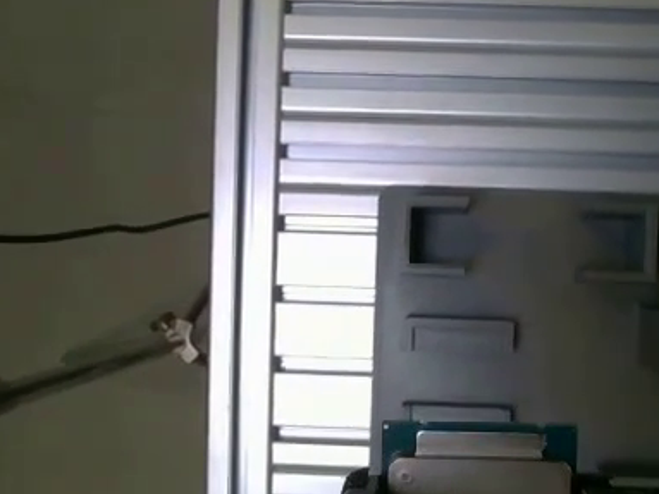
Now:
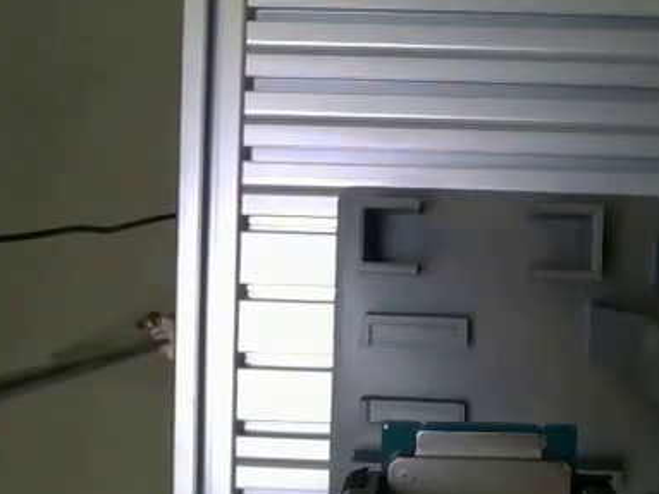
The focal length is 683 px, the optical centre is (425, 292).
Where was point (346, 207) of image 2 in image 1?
[388, 206]
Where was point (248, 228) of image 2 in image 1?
[285, 228]
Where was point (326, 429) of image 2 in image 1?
[365, 435]
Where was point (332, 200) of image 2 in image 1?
[373, 199]
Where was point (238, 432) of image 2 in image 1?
[274, 438]
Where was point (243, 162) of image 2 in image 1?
[280, 161]
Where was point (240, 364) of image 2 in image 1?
[276, 368]
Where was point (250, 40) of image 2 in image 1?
[287, 35]
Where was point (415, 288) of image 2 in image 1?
[460, 290]
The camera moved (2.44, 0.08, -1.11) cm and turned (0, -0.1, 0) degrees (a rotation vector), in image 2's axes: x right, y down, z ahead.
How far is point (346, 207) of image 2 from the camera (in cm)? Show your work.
Match in image 1: (388, 206)
Lens distortion: small
With the camera's turn undone = (388, 206) rotated by (0, 0.1, 0) degrees = (389, 206)
Disparity in x = 389 − 346 = 43 px
Pixels from centre = 389 − 425 = -36 px
Depth = (focal length × move right − pixels from centre × move ahead) / disparity = (683 × 2.44 − (-36) × (-1.11)) / 43 = (1666.52 − 39.96) / 43 = 1626.56 / 43 = 37.8 cm
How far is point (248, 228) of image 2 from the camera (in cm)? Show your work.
Match in image 1: (285, 228)
Lens distortion: small
With the camera's turn undone = (285, 228) rotated by (0, 0.1, 0) degrees = (286, 228)
Disparity in x = 286 − 248 = 38 px
Pixels from centre = 286 − 425 = -139 px
Depth = (focal length × move right − pixels from centre × move ahead) / disparity = (683 × 2.44 − (-139) × (-1.11)) / 38 = (1666.52 − 154.29) / 38 = 1512.23 / 38 = 39.8 cm
